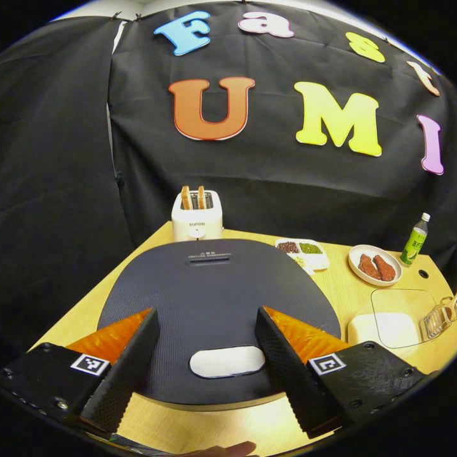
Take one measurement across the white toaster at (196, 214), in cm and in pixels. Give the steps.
Real size ≈ 11.7 cm
Edges: (171, 216), (222, 213)
Size in pixels = sqrt((222 - 171)^2 + (216 - 213)^2) = 51 px
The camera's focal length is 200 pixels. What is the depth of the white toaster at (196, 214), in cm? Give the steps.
Depth = focal length * real size / size in pixels = 200 * 11.7 / 51 = 45.9 cm
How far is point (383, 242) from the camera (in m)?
0.675
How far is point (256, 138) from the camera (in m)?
0.633
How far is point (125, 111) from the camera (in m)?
0.615
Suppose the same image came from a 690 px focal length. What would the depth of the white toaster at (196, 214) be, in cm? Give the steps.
Depth = focal length * real size / size in pixels = 690 * 11.7 / 51 = 158.3 cm
